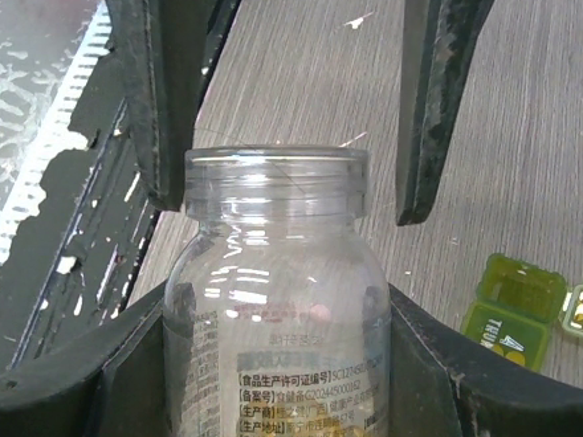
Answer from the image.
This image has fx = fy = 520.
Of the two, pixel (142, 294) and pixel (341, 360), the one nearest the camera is pixel (341, 360).
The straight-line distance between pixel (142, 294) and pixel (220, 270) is 25.6 cm.
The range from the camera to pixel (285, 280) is 9.9 cm.
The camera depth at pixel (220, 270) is 10.3 cm.
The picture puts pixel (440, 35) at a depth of 9.5 cm.
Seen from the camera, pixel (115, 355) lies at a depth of 9.0 cm.
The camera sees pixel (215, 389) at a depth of 9.9 cm.
